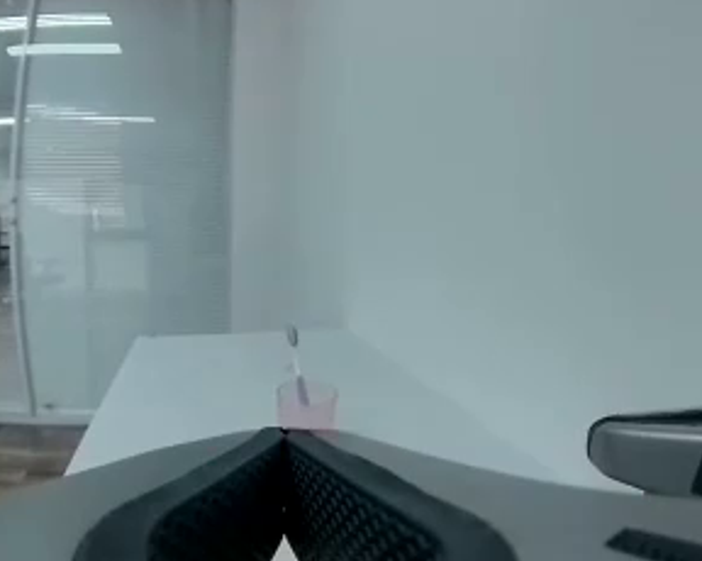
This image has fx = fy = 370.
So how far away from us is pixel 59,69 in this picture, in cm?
128.4cm
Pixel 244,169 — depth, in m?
1.711m
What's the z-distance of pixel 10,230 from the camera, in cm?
131.4cm
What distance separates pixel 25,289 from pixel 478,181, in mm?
1984mm
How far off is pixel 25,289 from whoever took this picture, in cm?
139.2cm
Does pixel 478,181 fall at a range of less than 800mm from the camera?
Yes
